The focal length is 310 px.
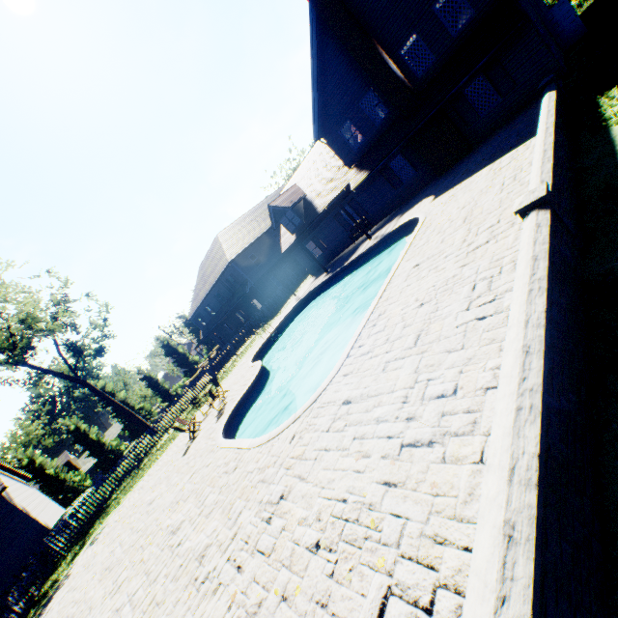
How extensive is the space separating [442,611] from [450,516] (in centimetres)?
74

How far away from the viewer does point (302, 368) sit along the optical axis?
19.0m

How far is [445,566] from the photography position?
9.05ft

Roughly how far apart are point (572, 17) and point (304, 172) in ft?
59.2

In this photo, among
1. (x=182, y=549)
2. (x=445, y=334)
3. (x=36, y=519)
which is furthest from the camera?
(x=36, y=519)

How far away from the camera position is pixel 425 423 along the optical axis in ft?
13.9

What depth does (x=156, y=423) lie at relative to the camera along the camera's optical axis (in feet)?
73.5

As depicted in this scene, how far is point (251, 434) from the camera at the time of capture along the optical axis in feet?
43.4

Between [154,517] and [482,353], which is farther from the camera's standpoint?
[154,517]

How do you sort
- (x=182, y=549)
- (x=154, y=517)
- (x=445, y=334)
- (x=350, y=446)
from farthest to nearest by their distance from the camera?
(x=154, y=517) > (x=182, y=549) > (x=445, y=334) > (x=350, y=446)

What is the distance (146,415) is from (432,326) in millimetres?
51532

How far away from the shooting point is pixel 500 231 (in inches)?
268

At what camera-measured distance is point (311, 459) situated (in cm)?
571

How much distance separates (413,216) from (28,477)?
4432 cm

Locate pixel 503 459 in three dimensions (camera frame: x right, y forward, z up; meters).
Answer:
(1.37, 2.18, -1.06)

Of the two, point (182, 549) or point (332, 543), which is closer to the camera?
point (332, 543)

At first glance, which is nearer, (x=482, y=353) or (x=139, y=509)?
(x=482, y=353)

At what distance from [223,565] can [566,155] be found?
10.4 meters

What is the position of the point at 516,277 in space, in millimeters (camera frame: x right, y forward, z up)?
(2512, 3748, 381)

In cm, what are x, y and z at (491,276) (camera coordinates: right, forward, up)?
(338, 573, 60)

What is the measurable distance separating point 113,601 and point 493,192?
584 inches

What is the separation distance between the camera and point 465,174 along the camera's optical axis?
13.2 metres

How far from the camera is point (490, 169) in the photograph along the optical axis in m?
11.0
